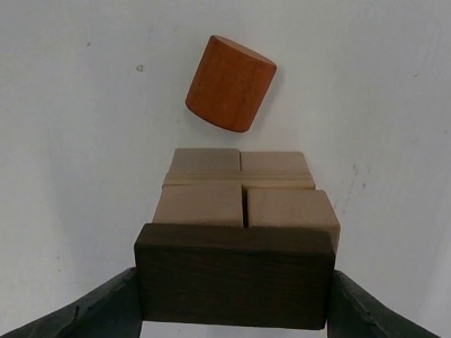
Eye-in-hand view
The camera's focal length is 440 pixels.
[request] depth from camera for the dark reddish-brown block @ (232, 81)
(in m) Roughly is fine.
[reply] 0.17 m
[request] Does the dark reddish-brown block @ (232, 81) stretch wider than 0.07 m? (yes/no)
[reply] no
